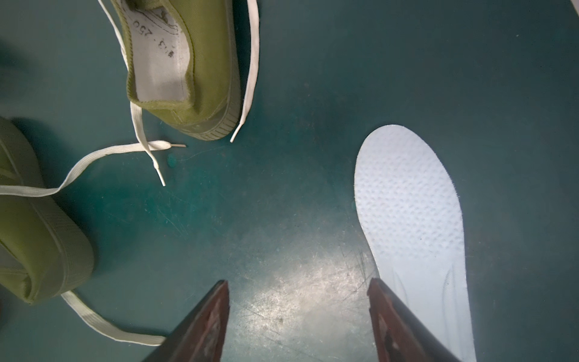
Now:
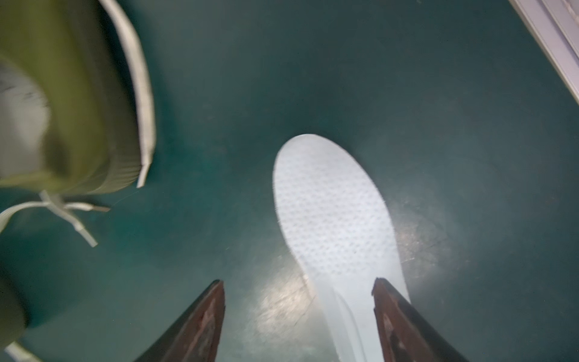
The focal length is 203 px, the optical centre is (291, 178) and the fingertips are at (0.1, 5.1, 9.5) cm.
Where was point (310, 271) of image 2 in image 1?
[376, 248]
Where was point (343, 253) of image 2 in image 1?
[408, 238]
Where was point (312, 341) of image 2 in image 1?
[356, 319]
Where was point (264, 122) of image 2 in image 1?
[356, 107]
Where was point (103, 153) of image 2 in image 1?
[222, 102]
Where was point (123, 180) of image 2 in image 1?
[223, 131]
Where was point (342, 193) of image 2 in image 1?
[418, 183]
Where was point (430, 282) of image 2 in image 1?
[486, 281]
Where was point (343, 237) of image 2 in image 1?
[411, 223]
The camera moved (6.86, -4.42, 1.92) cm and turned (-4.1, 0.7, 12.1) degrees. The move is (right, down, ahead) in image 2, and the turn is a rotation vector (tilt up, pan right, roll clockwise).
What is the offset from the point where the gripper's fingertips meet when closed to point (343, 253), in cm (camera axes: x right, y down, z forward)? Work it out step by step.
Same point in image 1: (408, 238)
Lens distortion: small
With the camera's turn undone = (408, 238) rotated by (4.1, -0.7, -12.1) degrees = (411, 197)
Parallax in x = 411 - 343 = 68 px
Pixels from centre = 411 - 291 = 120 px
Depth = (focal length * move right - pixels from centre * move ahead) / parallax = (203 * 6.86 - 120 * 1.92) / 68 = (1392.58 - 230.4) / 68 = 1162.18 / 68 = 17.1 cm
Right of the camera ≈ 4.4 cm
Down from the camera ≈ 5.9 cm
From the fingertips = (right, down, depth) - fingertips = (4.4, 5.9, 17.1) - (0.1, 5.1, 9.5) = (4.3, 0.8, 7.6) cm
Would closing now pinch that exact spot? no
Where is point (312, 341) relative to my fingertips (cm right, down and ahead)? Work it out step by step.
Same point in image 1: (356, 319)
Lens distortion: small
With the camera's turn undone = (356, 319) rotated by (4.1, -0.7, -12.1) degrees = (376, 283)
Parallax in x = 376 - 312 = 64 px
Pixels from centre = 376 - 291 = 85 px
Depth = (focal length * move right - pixels from centre * move ahead) / parallax = (203 * 6.86 - 85 * 1.92) / 64 = (1392.58 - 163.2) / 64 = 1229.38 / 64 = 19.2 cm
Right of the camera ≈ 2.0 cm
Down from the camera ≈ 14.4 cm
From the fingertips = (right, down, depth) - fingertips = (2.0, 14.4, 19.2) - (0.1, 5.1, 9.5) = (1.9, 9.3, 9.7) cm
Would closing now pinch that exact spot? no
